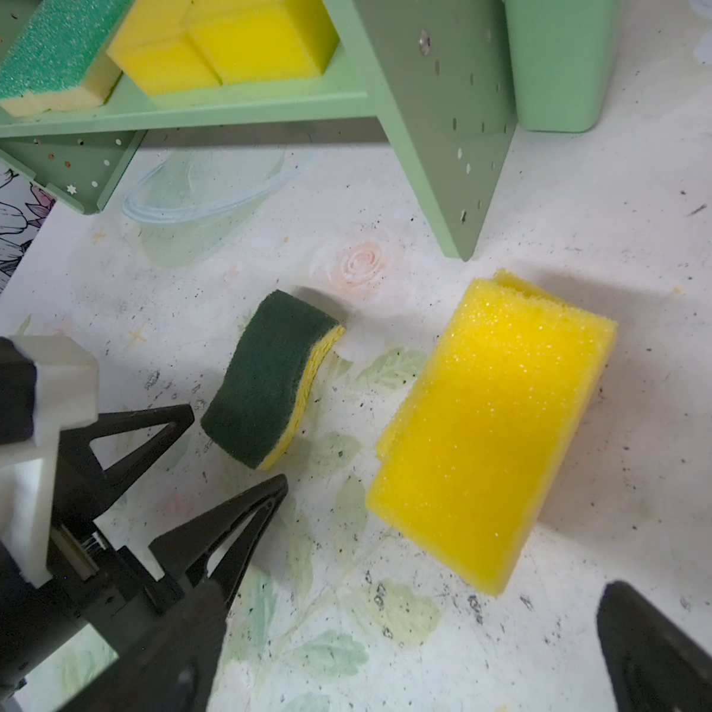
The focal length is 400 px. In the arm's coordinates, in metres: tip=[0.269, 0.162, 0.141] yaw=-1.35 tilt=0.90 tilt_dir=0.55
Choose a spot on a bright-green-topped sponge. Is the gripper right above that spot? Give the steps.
Bright-green-topped sponge: at (56, 72)
Where the gripper would land: (475, 579)
Gap right in the picture ≈ -0.243 m
Gap up in the picture ≈ 0.287 m
Picture right, in the arm's axes = (cos(yaw), sin(yaw)) = (cos(-1.35), sin(-1.35)) = (0.219, -0.976)
Picture up, in the arm's axes = (-sin(yaw), cos(yaw)) = (0.976, 0.219)
Move = gap right × picture right + gap up × picture up = -0.243 × (0.219, -0.976) + 0.287 × (0.976, 0.219) = (0.227, 0.300) m
Goal = tip + move = (0.269, 0.162) + (0.227, 0.300) = (0.496, 0.462) m
Distance to move = √(0.227² + 0.300²) = 0.376 m
Lined up (within 0.02 m)? 0.376 ≥ 0.02, so no
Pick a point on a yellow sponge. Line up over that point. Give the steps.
Yellow sponge: at (262, 40)
Where the gripper would land: (475, 579)
Gap right in the picture ≈ -0.066 m
Gap up in the picture ≈ 0.214 m
Picture right, in the arm's axes = (cos(yaw), sin(yaw)) = (cos(-1.35), sin(-1.35)) = (0.219, -0.976)
Picture up, in the arm's axes = (-sin(yaw), cos(yaw)) = (0.976, 0.219)
Move = gap right × picture right + gap up × picture up = -0.066 × (0.219, -0.976) + 0.214 × (0.976, 0.219) = (0.194, 0.111) m
Goal = tip + move = (0.269, 0.162) + (0.194, 0.111) = (0.463, 0.273) m
Distance to move = √(0.194² + 0.111²) = 0.224 m
Lined up before the move (within 0.02 m)? 0.224 ≥ 0.02, so no
